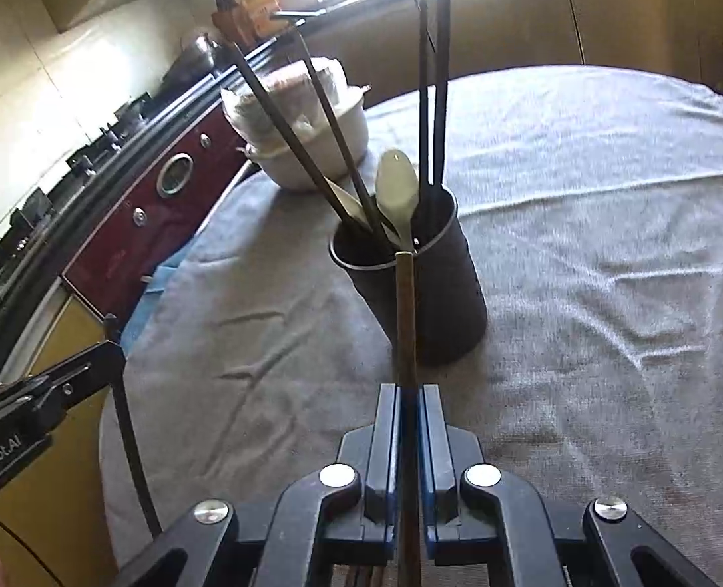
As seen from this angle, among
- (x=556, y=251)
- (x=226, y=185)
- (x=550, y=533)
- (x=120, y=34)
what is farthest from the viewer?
(x=120, y=34)

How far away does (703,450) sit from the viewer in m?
0.16

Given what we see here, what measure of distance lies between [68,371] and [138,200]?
543mm

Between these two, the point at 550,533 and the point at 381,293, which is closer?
the point at 550,533

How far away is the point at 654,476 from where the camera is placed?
0.17 metres

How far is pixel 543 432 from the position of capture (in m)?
0.22

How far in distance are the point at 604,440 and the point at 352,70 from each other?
1.20 metres

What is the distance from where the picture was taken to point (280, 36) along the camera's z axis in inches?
41.31

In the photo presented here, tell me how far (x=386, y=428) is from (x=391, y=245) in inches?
7.19

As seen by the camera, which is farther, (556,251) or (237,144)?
(237,144)

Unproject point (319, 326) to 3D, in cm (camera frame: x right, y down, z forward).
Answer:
(-3.7, 2.9, 36.1)

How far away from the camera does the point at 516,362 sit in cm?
25.6

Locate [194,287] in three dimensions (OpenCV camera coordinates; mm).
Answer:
(-224, -7, 515)

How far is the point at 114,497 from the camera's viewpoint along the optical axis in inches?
12.88

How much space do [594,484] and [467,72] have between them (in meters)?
1.16

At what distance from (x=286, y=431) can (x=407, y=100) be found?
0.59 m

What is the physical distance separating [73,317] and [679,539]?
664 mm

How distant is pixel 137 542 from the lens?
27.8 cm

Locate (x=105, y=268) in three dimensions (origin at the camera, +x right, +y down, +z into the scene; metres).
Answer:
(-0.386, -0.035, 0.526)

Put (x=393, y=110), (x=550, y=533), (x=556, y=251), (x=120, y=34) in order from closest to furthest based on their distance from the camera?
1. (x=550, y=533)
2. (x=556, y=251)
3. (x=393, y=110)
4. (x=120, y=34)

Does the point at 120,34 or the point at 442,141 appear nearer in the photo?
the point at 442,141

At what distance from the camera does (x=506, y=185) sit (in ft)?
1.26

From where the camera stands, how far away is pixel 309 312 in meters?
0.38
